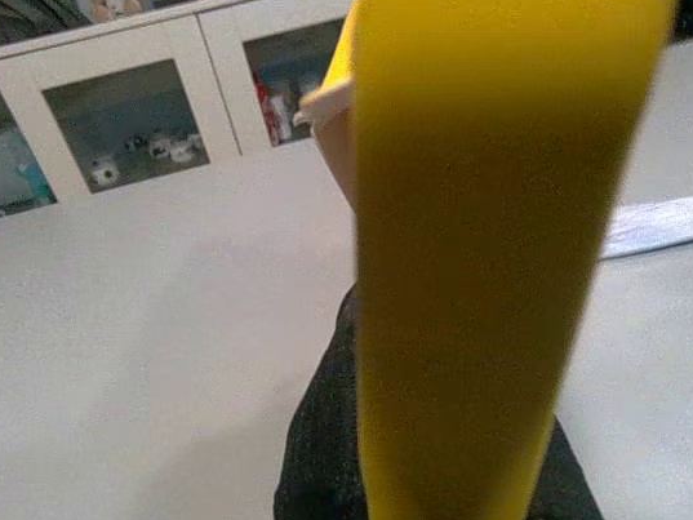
Q: What is the distance between the camera and the package @ (500, 205) in cm? Return JSON.
A: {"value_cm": 5.0}
Q: 10 centimeters: is the spot at pixel (666, 254) farther than that from the camera? Return JSON.
A: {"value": true}
Q: Compare the depth of the spot at pixel (546, 269) and the spot at pixel (7, 63). Which is farther? Return JSON.
A: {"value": "spot at pixel (7, 63)"}
Q: Depth estimate for the spot at pixel (683, 194), please. (Unit: cm) Return JSON.
A: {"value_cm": 32.7}
